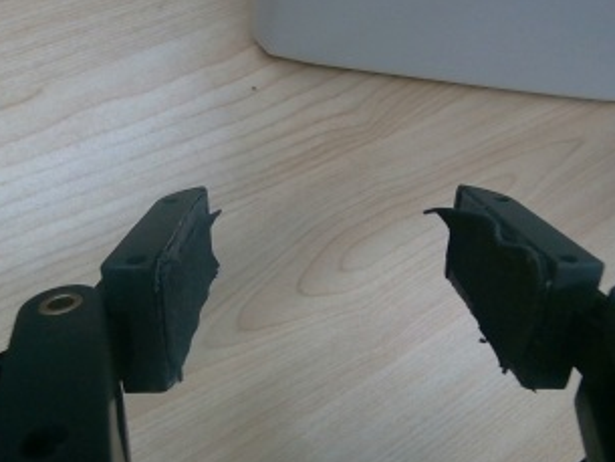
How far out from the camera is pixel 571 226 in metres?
0.228

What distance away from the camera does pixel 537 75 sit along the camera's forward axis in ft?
0.724

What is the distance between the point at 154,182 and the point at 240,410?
104 mm

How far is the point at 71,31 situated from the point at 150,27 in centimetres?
3.5

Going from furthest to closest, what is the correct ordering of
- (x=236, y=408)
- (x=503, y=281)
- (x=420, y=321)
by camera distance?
(x=420, y=321), (x=236, y=408), (x=503, y=281)

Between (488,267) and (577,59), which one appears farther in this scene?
(577,59)

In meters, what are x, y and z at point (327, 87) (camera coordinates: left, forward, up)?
(-0.010, 0.218, 0.071)

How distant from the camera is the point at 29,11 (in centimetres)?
19.7

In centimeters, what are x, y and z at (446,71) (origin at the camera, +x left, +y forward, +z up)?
(-7.0, 21.9, 8.0)

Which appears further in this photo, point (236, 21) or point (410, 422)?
point (236, 21)

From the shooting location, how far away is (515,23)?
18.2 centimetres

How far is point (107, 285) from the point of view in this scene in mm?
77

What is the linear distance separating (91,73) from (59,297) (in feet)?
0.511

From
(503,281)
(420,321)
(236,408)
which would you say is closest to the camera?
(503,281)

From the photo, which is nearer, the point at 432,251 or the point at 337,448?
the point at 337,448

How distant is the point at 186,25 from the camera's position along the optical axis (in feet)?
0.690

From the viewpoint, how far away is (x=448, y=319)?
0.672ft

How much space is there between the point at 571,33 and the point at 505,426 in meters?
0.177

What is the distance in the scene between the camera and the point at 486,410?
19.9 cm

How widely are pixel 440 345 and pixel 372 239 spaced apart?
0.191 feet

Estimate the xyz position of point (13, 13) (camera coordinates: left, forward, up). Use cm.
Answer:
(13.3, 19.5, 9.9)

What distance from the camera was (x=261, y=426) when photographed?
18.0 cm

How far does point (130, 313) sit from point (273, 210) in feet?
0.410
